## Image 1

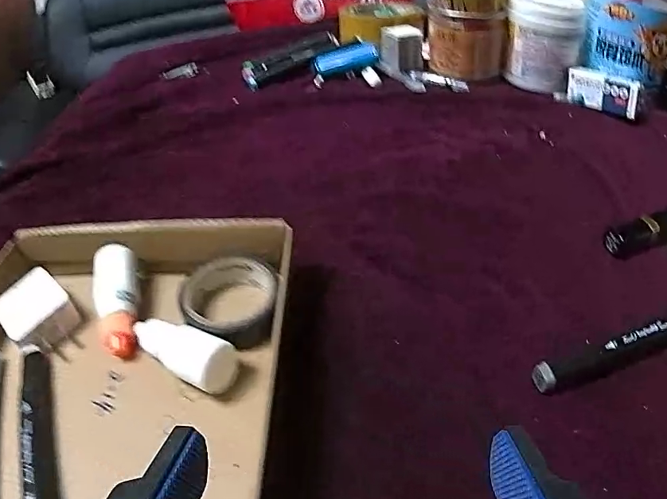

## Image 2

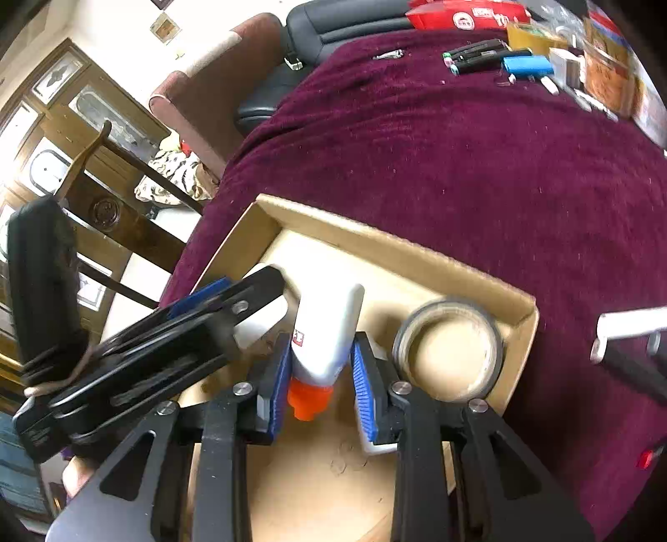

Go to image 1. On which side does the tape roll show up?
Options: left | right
left
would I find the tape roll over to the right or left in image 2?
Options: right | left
right
